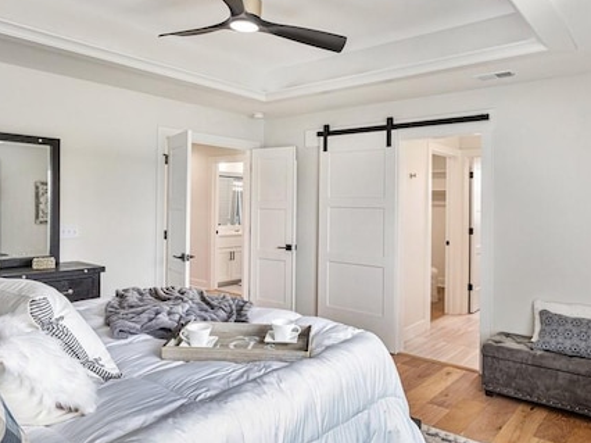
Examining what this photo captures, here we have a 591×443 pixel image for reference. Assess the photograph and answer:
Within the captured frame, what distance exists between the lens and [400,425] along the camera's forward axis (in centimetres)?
203

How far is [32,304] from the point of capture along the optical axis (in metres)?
1.71

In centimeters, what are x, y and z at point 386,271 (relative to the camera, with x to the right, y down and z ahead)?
(87, 47, 473)

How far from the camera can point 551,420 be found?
10.7ft

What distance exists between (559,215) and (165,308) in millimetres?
3005

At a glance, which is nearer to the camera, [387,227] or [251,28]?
[251,28]

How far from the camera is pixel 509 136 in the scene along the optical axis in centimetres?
395

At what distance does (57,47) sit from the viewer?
3.11 meters

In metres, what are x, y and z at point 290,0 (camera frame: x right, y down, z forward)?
(-0.03, -1.38, 3.00)

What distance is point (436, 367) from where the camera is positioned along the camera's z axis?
4305mm

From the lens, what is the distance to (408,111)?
4500mm

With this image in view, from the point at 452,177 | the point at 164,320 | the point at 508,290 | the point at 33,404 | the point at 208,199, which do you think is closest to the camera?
the point at 33,404

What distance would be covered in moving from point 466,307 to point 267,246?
9.02 ft

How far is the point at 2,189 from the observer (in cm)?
360

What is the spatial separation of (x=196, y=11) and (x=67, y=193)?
1.84 m

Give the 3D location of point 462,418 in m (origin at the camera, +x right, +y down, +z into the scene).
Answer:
(1.10, 1.29, 3.28)

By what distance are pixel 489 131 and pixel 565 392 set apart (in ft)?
6.63

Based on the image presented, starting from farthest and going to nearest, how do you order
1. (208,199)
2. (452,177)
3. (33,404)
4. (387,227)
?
(208,199)
(452,177)
(387,227)
(33,404)

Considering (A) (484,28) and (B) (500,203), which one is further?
(B) (500,203)

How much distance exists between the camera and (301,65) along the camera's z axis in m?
4.39

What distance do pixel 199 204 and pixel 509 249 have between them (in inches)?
199

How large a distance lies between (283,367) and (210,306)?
912 mm

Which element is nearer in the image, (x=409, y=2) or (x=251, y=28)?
(x=251, y=28)
